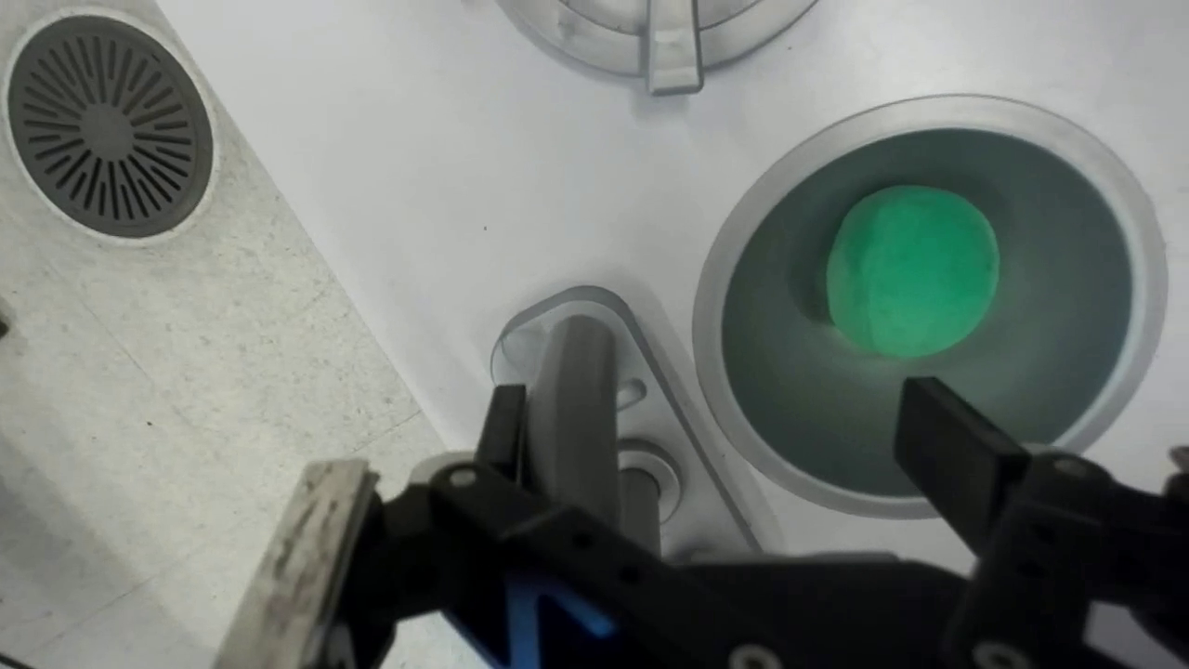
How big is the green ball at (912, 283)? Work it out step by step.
Actual size ≈ 7.1 cm
Edge pixels: (912, 186), (912, 358)
Size in pixels = 358 - 186 = 172 px
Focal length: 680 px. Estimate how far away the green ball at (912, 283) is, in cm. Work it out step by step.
Distance = focal length * actual size / size in pixels = 680 * 7.1 / 172 = 28.1 cm
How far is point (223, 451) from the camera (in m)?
1.083
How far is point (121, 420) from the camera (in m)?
1.075
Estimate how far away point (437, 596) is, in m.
0.116
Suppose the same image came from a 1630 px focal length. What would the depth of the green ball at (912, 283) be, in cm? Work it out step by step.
Distance = focal length * actual size / size in pixels = 1630 * 7.1 / 172 = 67.3 cm
